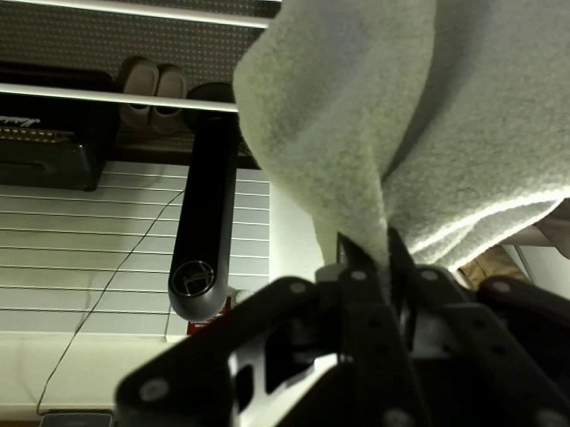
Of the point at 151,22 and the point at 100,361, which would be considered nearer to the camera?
the point at 100,361

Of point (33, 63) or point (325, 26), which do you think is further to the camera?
point (33, 63)

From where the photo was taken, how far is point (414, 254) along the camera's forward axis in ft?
0.519

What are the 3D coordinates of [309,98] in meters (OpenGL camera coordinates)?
(0.009, 0.040, -0.152)

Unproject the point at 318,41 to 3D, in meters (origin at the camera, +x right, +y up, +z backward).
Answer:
(0.012, 0.060, -0.151)

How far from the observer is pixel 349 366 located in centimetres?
8.7

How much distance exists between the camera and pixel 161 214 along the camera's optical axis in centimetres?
151.5

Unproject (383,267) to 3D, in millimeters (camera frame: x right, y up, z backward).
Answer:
(33, -18, -143)

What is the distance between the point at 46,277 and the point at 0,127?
0.488 meters

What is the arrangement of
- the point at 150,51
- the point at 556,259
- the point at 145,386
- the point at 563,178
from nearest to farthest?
the point at 145,386 < the point at 563,178 < the point at 556,259 < the point at 150,51

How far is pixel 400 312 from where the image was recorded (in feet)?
0.457

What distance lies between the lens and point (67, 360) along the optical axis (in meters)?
1.219

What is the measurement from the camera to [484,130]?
5.69 inches

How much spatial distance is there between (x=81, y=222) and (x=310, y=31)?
147.2cm

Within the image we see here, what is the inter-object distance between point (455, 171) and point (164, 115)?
164.3 cm

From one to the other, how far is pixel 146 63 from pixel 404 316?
1.604 m

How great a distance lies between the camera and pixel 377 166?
0.147 m

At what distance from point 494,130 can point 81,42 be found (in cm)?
164.6

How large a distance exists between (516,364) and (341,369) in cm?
3.4

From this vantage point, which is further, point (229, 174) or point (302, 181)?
point (229, 174)

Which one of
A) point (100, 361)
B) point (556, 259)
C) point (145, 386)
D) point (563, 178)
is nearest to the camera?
point (145, 386)

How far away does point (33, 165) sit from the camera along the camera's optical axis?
4.573 ft

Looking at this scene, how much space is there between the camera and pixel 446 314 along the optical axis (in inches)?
4.00
